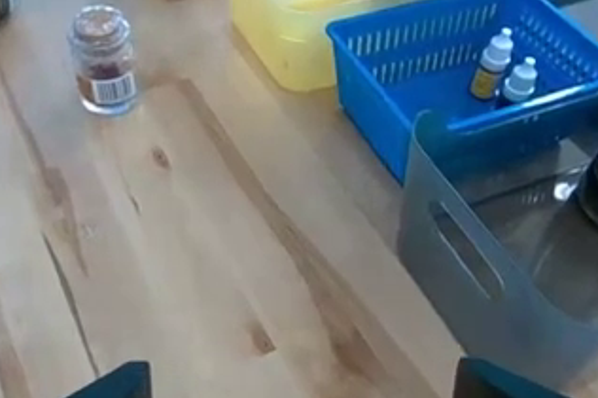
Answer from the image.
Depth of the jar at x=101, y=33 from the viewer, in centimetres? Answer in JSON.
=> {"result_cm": 37.7}
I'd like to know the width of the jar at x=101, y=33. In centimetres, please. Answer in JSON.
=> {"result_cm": 3.7}
